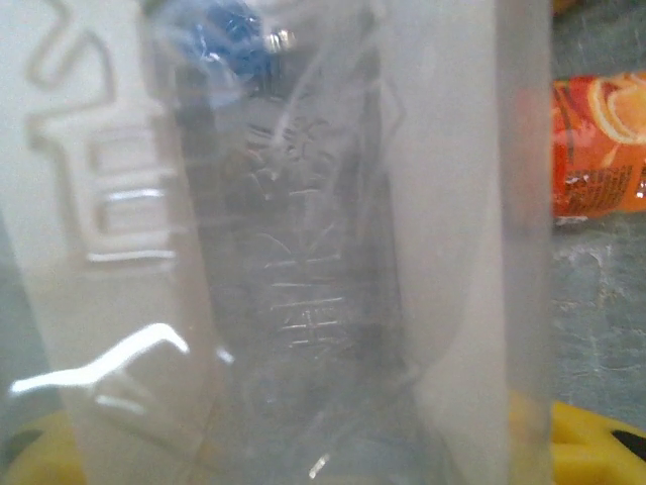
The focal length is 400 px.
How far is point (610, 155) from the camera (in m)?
0.151
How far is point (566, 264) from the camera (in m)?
0.203
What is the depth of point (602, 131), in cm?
15.1
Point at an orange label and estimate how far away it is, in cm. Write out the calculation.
Location: (598, 111)
Endpoints: (599, 78), (599, 214)
Apparent size = 214 - 78 = 136 px
Actual size ≈ 5.6 cm
Distance = focal length · actual size / apparent size = 400 · 5.6 / 136 = 16.5 cm
